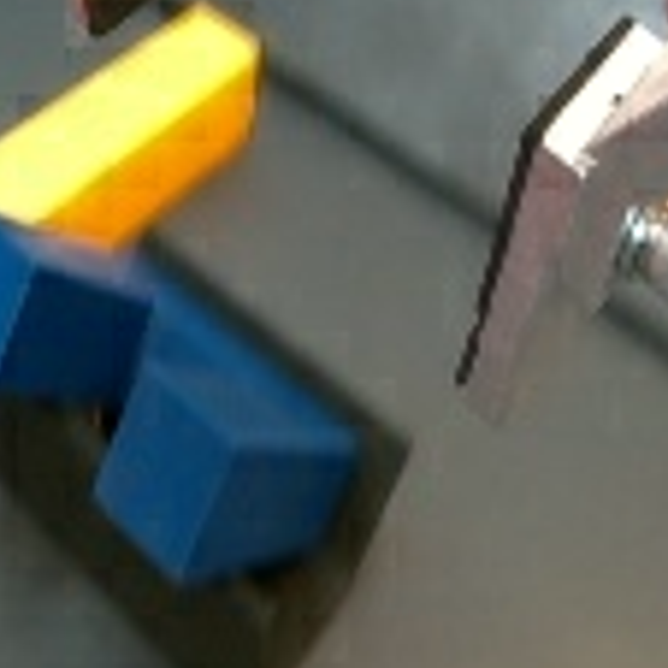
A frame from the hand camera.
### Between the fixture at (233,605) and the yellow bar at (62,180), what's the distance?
16.4 cm.

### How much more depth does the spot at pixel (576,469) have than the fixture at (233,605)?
11.8 cm.

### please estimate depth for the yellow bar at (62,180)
35.4 cm.

